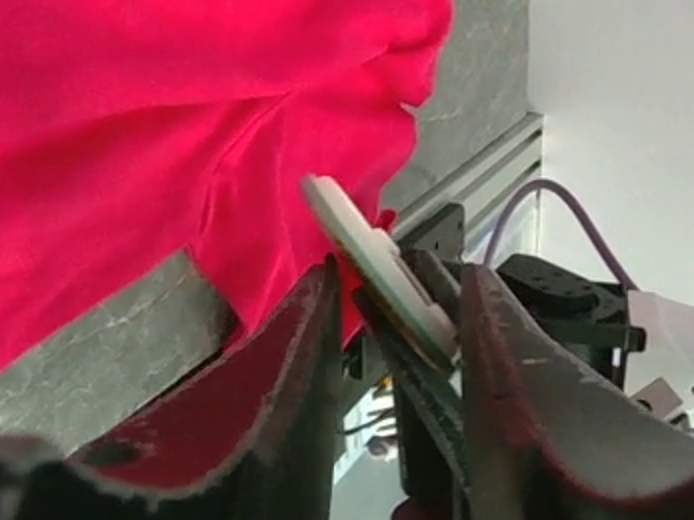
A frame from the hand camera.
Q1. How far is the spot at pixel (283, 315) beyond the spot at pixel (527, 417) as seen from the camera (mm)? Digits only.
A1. 36

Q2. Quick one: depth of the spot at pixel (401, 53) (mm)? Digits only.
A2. 453

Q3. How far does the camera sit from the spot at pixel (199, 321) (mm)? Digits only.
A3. 375

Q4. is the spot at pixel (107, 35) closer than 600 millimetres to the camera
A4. Yes.

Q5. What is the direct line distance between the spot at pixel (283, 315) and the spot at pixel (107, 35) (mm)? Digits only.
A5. 202

